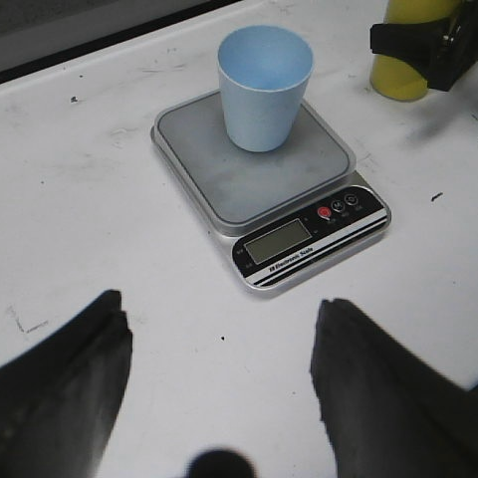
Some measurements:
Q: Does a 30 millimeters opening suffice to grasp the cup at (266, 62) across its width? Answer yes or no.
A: No
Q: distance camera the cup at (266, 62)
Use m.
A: It's 0.413 meters away.
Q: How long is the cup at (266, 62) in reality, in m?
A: 0.101 meters or so.
